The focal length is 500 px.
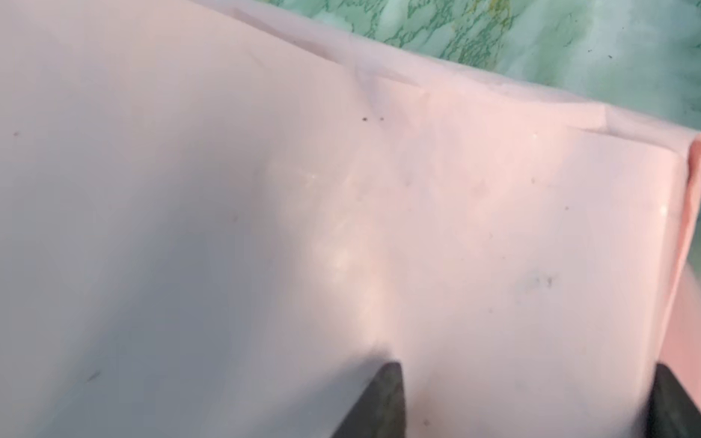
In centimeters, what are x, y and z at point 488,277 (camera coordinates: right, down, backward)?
(2.7, 1.1, -9.8)

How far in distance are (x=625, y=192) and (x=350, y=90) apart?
61mm

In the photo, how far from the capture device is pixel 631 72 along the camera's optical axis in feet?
0.51

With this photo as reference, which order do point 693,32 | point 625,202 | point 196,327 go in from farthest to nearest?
point 693,32, point 196,327, point 625,202

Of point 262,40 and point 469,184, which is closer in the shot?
point 469,184

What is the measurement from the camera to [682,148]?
81 millimetres

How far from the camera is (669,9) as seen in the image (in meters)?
0.15

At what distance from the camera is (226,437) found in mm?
115

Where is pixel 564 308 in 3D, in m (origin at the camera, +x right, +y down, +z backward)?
(0.038, 0.016, -0.088)

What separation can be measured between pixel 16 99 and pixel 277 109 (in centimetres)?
6.0

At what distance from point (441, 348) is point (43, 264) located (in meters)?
0.09

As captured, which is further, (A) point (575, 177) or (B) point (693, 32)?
(B) point (693, 32)

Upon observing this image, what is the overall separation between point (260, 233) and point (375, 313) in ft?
0.10

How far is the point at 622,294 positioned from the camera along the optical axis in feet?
0.27

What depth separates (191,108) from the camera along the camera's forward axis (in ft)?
0.41

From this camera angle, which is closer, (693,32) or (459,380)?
(459,380)

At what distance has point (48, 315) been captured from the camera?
0.434 feet

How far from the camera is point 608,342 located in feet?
0.27

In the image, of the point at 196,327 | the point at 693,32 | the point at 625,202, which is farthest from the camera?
the point at 693,32

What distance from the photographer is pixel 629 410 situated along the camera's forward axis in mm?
82

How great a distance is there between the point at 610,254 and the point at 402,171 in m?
0.04

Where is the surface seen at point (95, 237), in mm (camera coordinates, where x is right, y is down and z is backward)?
(-49, 1, -131)

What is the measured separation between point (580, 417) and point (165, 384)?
79mm
